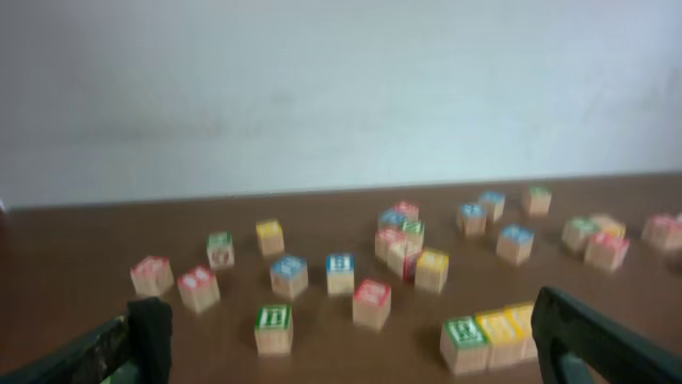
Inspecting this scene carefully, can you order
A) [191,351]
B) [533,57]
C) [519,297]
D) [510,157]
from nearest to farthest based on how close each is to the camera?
[191,351], [519,297], [533,57], [510,157]

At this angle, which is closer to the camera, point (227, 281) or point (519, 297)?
point (519, 297)

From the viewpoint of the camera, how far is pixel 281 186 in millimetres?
640

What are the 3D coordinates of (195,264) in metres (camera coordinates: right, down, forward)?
(-0.191, 0.093, 0.452)

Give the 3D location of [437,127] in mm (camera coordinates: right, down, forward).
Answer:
(169, -115, 610)

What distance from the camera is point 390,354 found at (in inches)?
12.34

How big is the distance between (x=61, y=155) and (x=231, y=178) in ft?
0.95

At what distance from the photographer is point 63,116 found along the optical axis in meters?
0.56

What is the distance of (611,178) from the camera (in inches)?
25.66

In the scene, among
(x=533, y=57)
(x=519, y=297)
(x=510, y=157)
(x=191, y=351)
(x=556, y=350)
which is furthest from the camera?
(x=510, y=157)

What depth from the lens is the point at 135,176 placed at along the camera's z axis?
2.021ft

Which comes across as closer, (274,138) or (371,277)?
(371,277)

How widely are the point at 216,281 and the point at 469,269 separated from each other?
30.7cm

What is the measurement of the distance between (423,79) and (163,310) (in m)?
0.56

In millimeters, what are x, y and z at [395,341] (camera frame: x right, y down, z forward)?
(51, 141, 326)

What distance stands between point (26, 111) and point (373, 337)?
25.55 inches

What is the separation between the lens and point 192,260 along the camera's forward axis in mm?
457

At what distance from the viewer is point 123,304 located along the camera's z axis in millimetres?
385

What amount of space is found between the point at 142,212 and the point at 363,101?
42.3 centimetres

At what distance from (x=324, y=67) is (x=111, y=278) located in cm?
42.4

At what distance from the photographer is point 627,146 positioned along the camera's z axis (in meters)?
0.65

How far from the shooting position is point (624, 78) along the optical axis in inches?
23.28

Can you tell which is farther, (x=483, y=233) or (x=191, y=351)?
(x=483, y=233)
